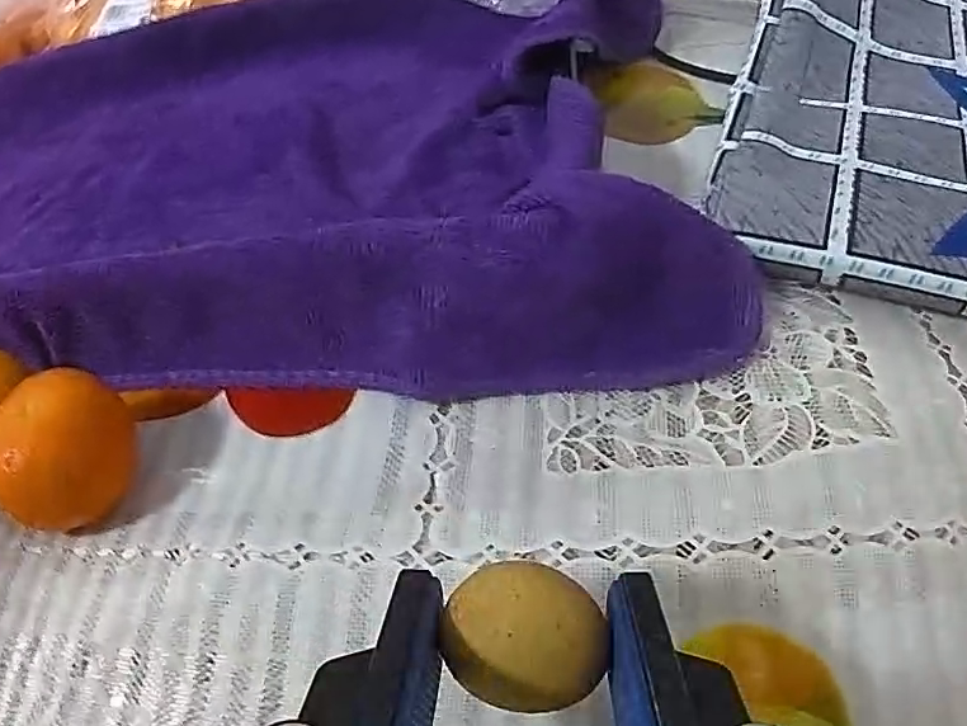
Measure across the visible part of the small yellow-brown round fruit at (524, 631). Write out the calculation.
Real span ≈ 2.2 cm
Edges: (524, 561), (524, 711)
Span in the image = 711 − 561 = 150 px
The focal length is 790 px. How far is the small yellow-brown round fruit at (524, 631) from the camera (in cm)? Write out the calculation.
Distance = focal length × real span ÷ span in the image = 790 × 2.2 ÷ 150 = 11.6 cm
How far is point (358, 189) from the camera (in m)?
0.239
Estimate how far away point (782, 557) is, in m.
0.146
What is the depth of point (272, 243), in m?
0.171
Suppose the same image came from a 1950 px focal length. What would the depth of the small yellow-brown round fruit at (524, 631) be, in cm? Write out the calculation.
Distance = focal length × real span ÷ span in the image = 1950 × 2.2 ÷ 150 = 28.6 cm
